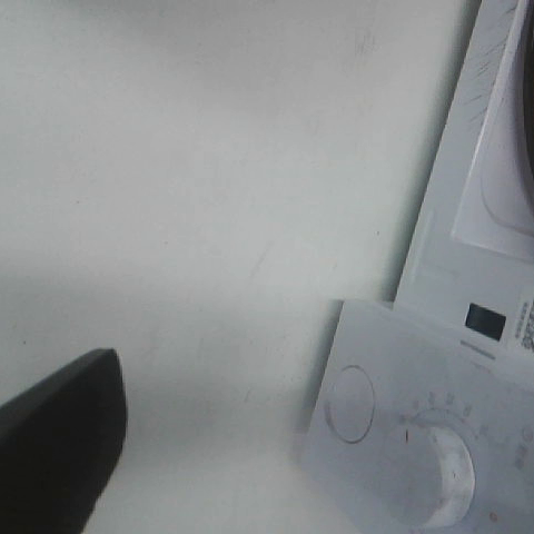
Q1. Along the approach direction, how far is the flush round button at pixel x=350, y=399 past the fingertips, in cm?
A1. The flush round button at pixel x=350, y=399: 13.6 centimeters.

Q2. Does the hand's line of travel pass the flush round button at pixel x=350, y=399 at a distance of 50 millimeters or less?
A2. No.

